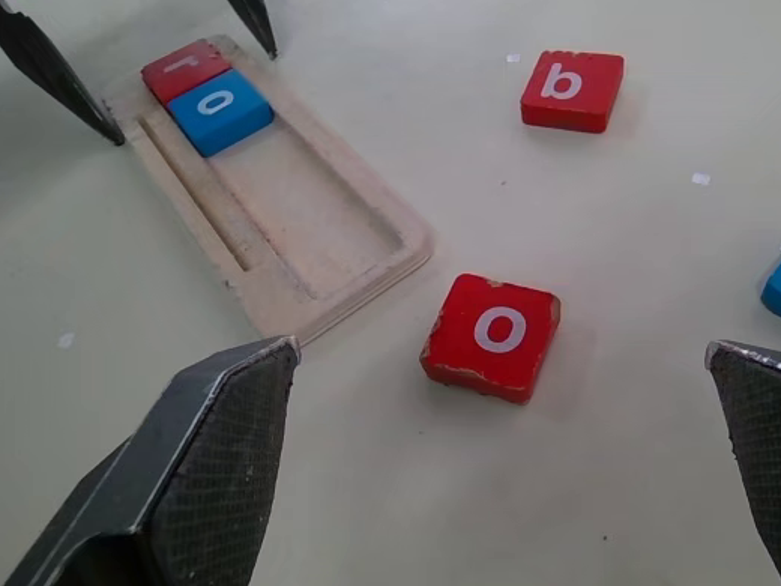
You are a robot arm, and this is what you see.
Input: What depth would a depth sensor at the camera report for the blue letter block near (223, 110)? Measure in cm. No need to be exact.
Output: Approx. 23 centimetres.
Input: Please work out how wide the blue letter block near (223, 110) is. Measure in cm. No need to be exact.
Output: Approx. 3 centimetres.
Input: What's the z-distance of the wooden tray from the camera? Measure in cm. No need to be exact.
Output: Approx. 20 centimetres.
